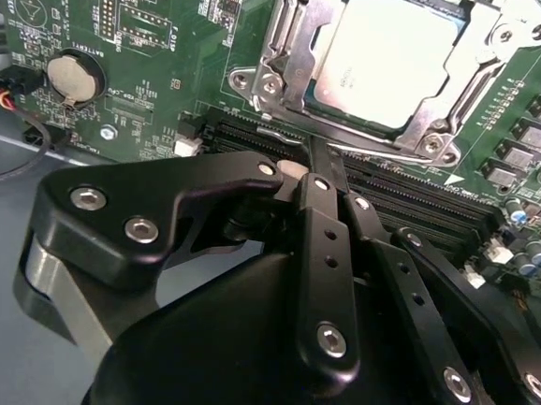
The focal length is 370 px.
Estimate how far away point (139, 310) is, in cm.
6.7
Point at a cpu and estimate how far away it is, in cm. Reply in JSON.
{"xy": [391, 44], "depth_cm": 12.8}
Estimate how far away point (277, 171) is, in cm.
11.3
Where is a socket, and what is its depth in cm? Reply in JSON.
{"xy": [275, 53], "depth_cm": 13.7}
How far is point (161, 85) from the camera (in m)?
0.16
